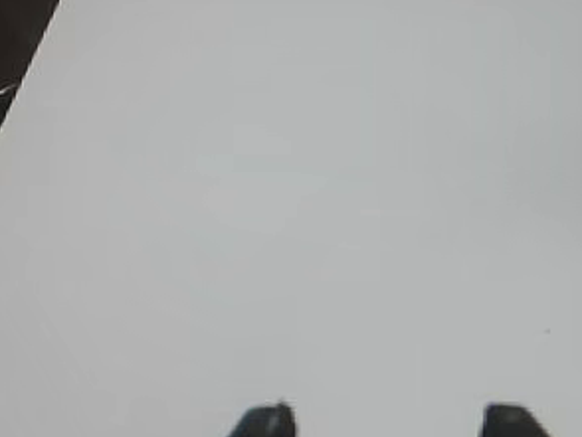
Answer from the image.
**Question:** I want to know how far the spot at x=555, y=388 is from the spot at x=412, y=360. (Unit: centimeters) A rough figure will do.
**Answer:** Just about 6 centimeters.

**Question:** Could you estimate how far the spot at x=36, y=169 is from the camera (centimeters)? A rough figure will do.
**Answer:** I'd estimate 54 centimeters.

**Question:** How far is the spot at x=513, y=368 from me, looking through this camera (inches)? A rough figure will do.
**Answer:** Somewhere near 16 inches.

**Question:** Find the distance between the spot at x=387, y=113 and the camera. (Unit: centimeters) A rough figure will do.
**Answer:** I'd estimate 53 centimeters.

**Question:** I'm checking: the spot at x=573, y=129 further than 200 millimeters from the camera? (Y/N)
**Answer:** Y.

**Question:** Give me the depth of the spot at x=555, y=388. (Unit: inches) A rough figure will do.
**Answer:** Estimated at 16 inches.

